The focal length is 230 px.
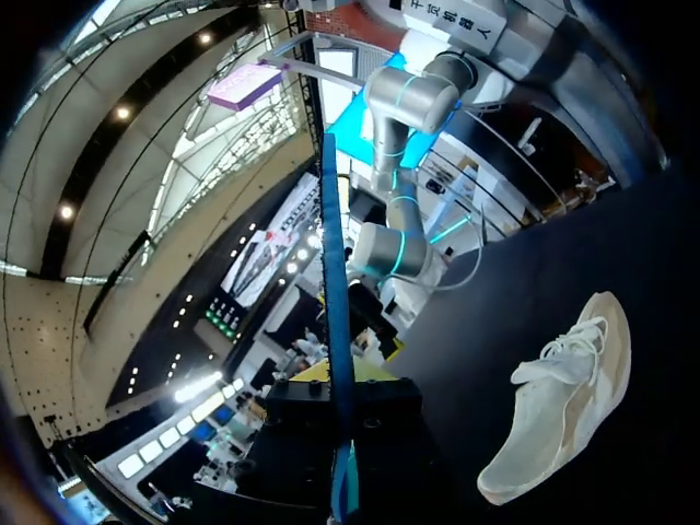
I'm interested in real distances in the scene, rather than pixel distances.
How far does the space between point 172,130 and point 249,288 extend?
4676 mm

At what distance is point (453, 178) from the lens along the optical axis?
10.719 feet

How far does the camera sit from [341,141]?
1357 millimetres

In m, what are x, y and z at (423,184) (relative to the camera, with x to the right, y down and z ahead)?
(1.355, -1.489, 3.771)

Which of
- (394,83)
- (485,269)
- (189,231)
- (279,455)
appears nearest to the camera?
(279,455)

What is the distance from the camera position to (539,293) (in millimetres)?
353

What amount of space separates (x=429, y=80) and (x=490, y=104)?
11.07 inches

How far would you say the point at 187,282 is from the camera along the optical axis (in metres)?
4.91

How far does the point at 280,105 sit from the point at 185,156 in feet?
7.75

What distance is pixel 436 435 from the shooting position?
0.36m

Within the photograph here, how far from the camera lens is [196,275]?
509.3 centimetres

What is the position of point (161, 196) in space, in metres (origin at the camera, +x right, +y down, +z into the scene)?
(-3.906, -1.507, 3.516)

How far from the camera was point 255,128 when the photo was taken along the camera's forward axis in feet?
14.02

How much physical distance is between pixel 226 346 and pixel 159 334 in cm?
214.4

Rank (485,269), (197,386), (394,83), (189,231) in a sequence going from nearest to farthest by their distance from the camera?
(394,83)
(485,269)
(189,231)
(197,386)

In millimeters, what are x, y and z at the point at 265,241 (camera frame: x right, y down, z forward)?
(-2361, -774, 6334)

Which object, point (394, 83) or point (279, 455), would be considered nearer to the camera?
point (279, 455)

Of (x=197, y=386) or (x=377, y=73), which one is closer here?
(x=377, y=73)

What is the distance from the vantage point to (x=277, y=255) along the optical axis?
6.33 m

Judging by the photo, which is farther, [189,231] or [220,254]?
[220,254]

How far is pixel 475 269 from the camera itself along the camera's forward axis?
722 mm

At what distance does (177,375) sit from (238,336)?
98.36 inches

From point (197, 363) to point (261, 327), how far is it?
2.60m
